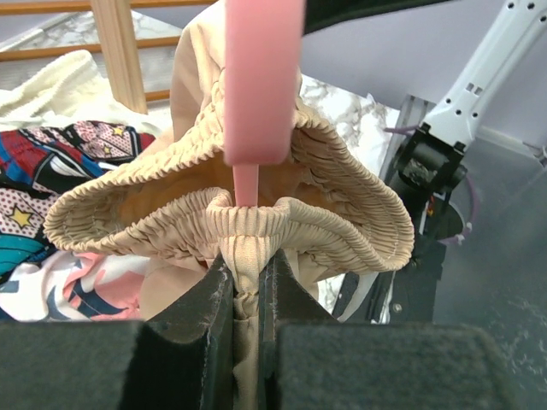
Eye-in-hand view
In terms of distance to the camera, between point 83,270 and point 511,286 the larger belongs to point 511,286.
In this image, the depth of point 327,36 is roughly 75 cm.
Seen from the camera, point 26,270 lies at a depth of 36 cm.
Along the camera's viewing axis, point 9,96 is 42 cm out.
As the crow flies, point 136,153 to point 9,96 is 18 cm.
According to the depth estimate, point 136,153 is 38 cm from the camera.
